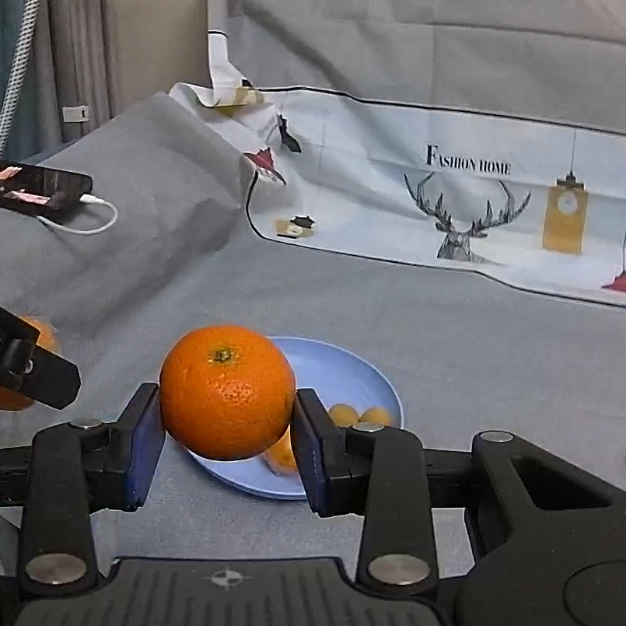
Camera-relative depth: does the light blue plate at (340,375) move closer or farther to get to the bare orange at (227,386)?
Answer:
closer
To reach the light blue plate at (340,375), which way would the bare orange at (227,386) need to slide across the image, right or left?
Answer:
right
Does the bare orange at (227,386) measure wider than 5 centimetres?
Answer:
no
